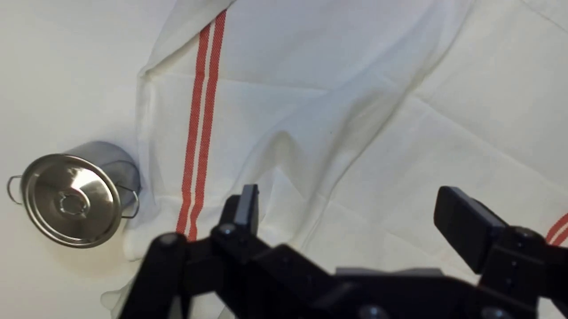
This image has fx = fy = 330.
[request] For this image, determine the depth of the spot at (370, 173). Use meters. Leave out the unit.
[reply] 0.37
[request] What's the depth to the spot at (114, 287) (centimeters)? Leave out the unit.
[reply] 43
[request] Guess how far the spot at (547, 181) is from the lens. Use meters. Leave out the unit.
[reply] 0.37
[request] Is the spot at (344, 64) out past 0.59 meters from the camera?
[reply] nope
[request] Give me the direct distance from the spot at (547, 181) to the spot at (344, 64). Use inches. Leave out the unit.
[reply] 10
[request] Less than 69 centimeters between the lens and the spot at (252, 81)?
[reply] yep
